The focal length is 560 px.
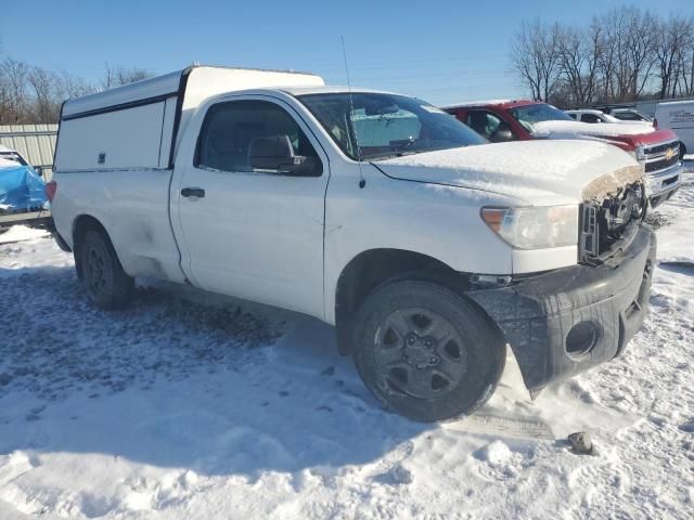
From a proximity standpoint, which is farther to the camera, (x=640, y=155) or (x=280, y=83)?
(x=640, y=155)

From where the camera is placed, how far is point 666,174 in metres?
8.20

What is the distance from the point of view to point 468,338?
9.42 feet

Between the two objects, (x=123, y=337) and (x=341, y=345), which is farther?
(x=123, y=337)

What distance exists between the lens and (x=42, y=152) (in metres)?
18.6

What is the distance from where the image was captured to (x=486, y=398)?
2.97m

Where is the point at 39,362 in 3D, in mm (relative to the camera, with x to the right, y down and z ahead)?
(-2360, 787, 4336)

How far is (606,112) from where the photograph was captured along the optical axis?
25656 mm

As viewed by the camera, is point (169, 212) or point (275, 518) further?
point (169, 212)

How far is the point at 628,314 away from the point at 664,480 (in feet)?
2.93

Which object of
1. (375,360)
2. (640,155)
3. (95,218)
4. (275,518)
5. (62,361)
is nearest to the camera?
(275,518)

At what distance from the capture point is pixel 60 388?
12.7 feet

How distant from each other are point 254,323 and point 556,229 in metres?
2.91

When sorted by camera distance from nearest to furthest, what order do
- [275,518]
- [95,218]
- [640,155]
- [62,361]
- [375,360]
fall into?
[275,518], [375,360], [62,361], [95,218], [640,155]

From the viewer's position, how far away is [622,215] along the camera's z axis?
10.7 ft

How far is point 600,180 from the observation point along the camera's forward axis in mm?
2992

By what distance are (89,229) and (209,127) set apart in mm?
2161

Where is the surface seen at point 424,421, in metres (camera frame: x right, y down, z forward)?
(0.43, 0.90, 3.14)

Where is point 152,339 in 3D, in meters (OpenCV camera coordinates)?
(-1.63, 0.67, 4.73)

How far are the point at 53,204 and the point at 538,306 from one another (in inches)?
204

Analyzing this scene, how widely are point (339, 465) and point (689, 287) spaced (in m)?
3.91

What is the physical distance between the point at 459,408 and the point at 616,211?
141cm

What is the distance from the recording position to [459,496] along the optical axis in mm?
2529
